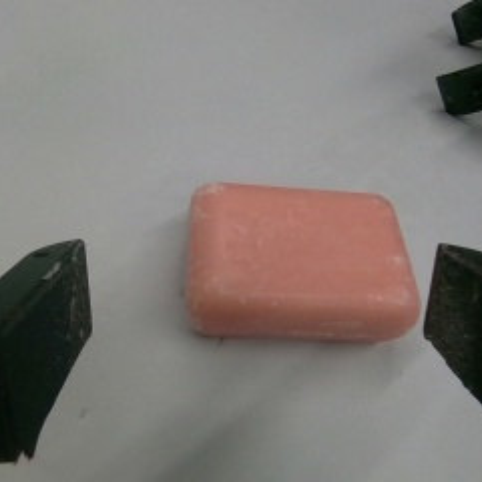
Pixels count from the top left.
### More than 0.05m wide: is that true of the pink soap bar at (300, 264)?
yes

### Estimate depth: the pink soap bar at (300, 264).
about 5.6in

